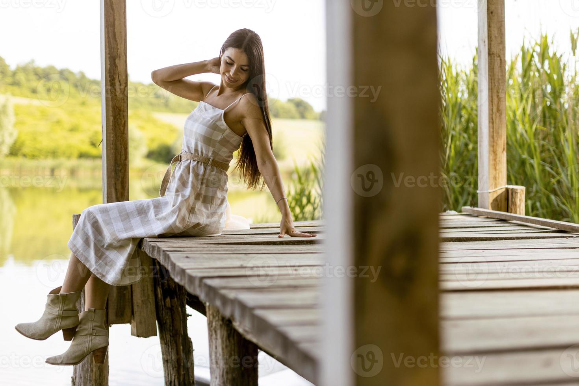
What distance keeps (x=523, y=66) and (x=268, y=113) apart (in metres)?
2.49

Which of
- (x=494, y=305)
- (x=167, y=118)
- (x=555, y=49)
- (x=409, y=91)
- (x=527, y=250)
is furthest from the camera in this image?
(x=167, y=118)

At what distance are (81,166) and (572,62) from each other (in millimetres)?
16520

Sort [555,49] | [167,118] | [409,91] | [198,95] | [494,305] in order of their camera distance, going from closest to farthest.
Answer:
[409,91], [494,305], [198,95], [555,49], [167,118]

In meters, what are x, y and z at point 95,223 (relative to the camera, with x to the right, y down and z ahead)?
(-0.75, 0.12, 2.21)

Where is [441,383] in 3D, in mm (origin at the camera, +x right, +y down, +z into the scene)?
(176, 221, 659)

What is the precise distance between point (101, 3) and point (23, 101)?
1725cm

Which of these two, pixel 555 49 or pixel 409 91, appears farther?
pixel 555 49

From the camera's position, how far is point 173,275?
1631mm

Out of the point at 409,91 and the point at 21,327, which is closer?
the point at 409,91

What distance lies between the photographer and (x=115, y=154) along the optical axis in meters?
2.58

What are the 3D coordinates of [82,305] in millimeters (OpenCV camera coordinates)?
(-932, 505, 2568)

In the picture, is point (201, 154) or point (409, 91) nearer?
point (409, 91)

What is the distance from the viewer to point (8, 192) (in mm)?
20203

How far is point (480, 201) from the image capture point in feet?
11.3

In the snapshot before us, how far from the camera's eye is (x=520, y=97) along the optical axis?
156 inches

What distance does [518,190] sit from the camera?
3.27 metres

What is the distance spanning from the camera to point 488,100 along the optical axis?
324 centimetres

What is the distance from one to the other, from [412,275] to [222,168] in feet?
5.87

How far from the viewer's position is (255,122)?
223 cm

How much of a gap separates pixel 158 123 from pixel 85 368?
14850 millimetres

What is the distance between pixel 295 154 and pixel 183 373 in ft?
38.8

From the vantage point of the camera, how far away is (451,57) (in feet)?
13.8
